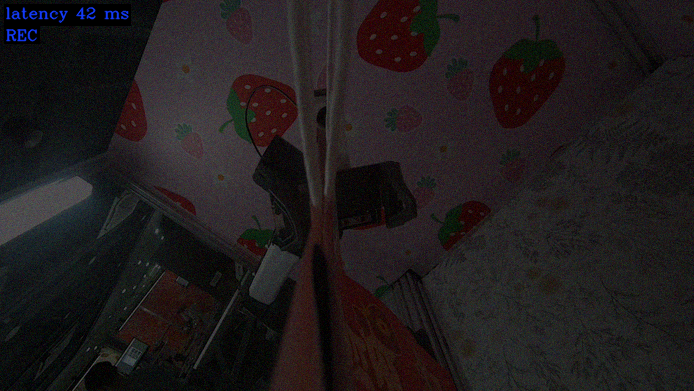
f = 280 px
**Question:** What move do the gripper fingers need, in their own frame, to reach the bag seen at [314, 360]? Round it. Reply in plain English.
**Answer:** It needs 0 cm to the left, 4 cm up and 2 cm back.

